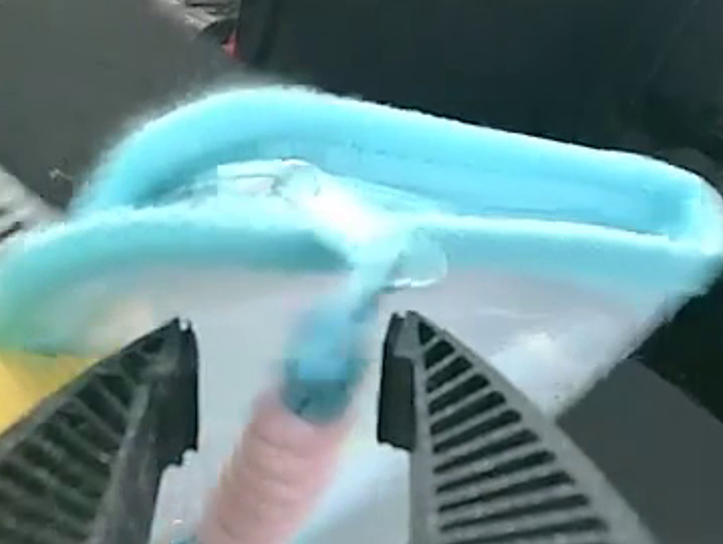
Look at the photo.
I'd like the distance from the camera to the pink bead at pixel (264, 476). Use cm. Just the number.
15.0
I'd like the distance from the camera to pixel (19, 466). Use cm. Just the number.
10.0
I'd like the distance from the camera to pixel (311, 464). Use cm. Just the number.
15.2
